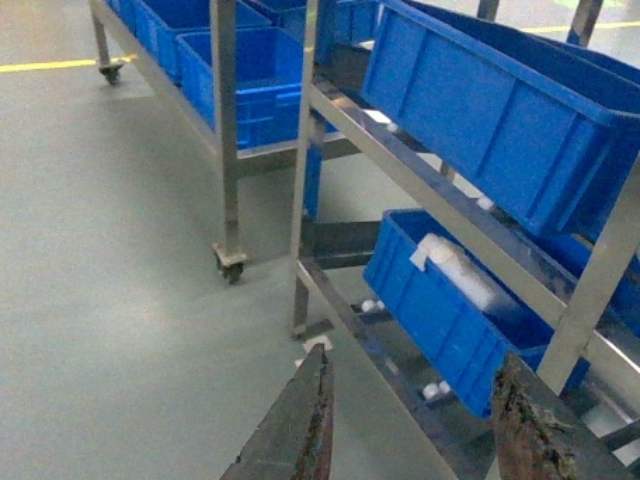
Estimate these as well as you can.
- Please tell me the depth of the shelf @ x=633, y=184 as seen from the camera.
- roughly 495 mm
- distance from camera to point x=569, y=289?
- roughly 615 mm
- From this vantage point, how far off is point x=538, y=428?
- roughly 77 mm
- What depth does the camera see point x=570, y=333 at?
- roughly 596 mm
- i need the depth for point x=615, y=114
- roughly 580 mm
